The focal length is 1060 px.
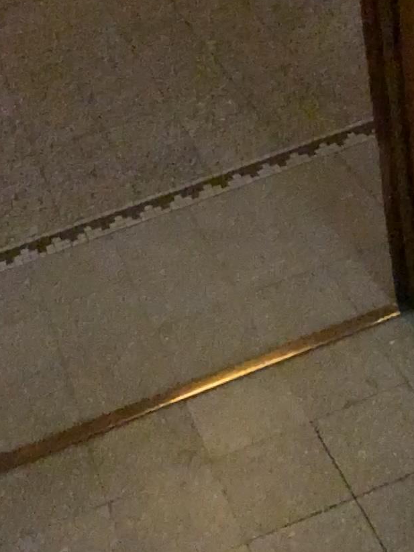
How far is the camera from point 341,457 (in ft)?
6.21

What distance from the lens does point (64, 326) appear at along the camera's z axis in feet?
7.71

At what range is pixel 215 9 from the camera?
347 centimetres

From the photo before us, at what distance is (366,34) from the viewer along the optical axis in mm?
1759

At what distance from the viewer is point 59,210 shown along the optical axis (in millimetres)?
2725

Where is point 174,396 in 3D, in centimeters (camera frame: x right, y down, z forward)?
(-6, 24, 210)

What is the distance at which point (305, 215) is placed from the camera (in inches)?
97.6

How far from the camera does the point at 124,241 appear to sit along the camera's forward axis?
2.56 metres

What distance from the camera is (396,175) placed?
194cm

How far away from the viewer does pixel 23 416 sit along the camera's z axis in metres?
2.15

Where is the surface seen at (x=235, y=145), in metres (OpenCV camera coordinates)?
(0.07, -0.34, 2.79)
